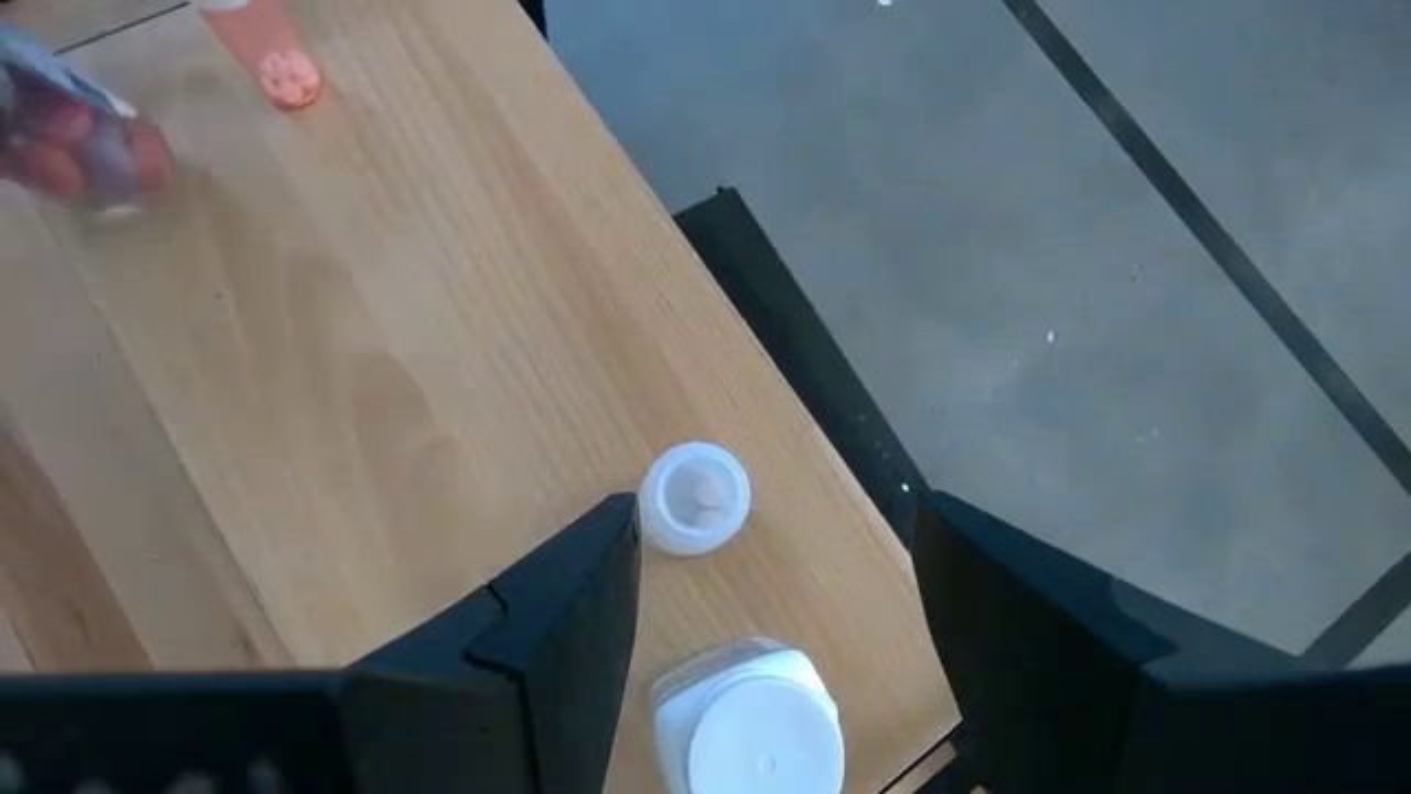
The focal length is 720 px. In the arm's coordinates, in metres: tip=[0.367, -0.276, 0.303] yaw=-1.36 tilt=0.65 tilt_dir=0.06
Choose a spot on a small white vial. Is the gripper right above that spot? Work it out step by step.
Small white vial: pixel (693, 497)
Where the gripper would land: (697, 573)
Gap right in the image ≈ -0.007 m
Gap up in the image ≈ 0.019 m
Image right, in the arm's axes = (cos(yaw), sin(yaw)) = (cos(-1.36), sin(-1.36)) = (0.209, -0.978)
Image up, in the arm's axes = (-sin(yaw), cos(yaw)) = (0.978, 0.209)
Move = gap right · image right + gap up · image up = -0.007 · (0.209, -0.978) + 0.019 · (0.978, 0.209) = (0.017, 0.011) m
New position = tip + move = (0.367, -0.276) + (0.017, 0.011) = (0.384, -0.265) m
Distance to move = √(0.017² + 0.011²) = 0.02025 m
Lined up (within 0.02 m)? 0.02025 ≥ 0.02, so no
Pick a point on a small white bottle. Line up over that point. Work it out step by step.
Small white bottle: pixel (746, 728)
Where the gripper would land: (697, 573)
Gap right in the image ≈ 0.006 m
Gap up in the image ≈ -0.040 m
Image right, in the arm's axes = (cos(yaw), sin(yaw)) = (cos(-1.36), sin(-1.36)) = (0.209, -0.978)
Image up, in the arm's axes = (-sin(yaw), cos(yaw)) = (0.978, 0.209)
Move = gap right · image right + gap up · image up = 0.006 · (0.209, -0.978) + (-0.040) · (0.978, 0.209) = (-0.038, -0.014) m
New position = tip + move = (0.367, -0.276) + (-0.038, -0.014) = (0.329, -0.290) m
Distance to move = √((-0.038)² + (-0.014)²) = 0.040 m
Lined up before moving (within 0.02 m)? 0.040 ≥ 0.02, so no
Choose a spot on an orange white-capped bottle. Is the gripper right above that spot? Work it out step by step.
Orange white-capped bottle: pixel (287, 78)
Where the gripper would land: (697, 573)
Gap right in the image ≈ -0.166 m
Gap up in the image ≈ 0.186 m
Image right, in the arm's axes = (cos(yaw), sin(yaw)) = (cos(-1.36), sin(-1.36)) = (0.209, -0.978)
Image up, in the arm's axes = (-sin(yaw), cos(yaw)) = (0.978, 0.209)
Move = gap right · image right + gap up · image up = -0.166 · (0.209, -0.978) + 0.186 · (0.978, 0.209) = (0.147, 0.201) m
New position = tip + move = (0.367, -0.276) + (0.147, 0.201) = (0.514, -0.075) m
Distance to move = √(0.147² + 0.201²) = 0.249 m
Lined up (within 0.02 m)? 0.249 ≥ 0.02, so no
